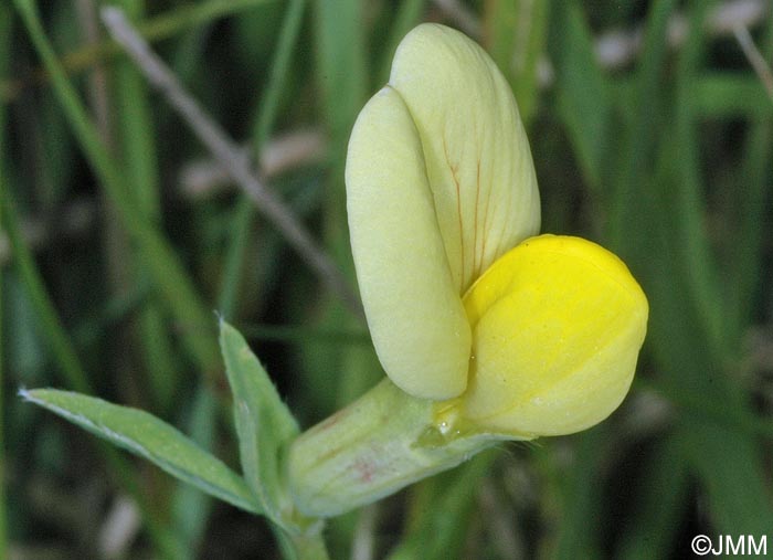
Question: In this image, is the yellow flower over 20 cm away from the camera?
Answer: no

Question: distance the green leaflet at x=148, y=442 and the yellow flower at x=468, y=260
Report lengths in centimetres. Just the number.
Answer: 2.6

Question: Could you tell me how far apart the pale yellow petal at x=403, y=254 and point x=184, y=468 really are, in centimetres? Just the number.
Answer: 2.9

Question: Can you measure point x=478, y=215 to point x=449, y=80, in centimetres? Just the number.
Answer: 1.1

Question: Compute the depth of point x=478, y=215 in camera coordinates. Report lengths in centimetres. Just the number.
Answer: 11.6

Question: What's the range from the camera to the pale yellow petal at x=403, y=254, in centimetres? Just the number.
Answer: 10.0

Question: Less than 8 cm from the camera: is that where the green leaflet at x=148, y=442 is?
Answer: no

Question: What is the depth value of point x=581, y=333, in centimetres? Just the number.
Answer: 10.9

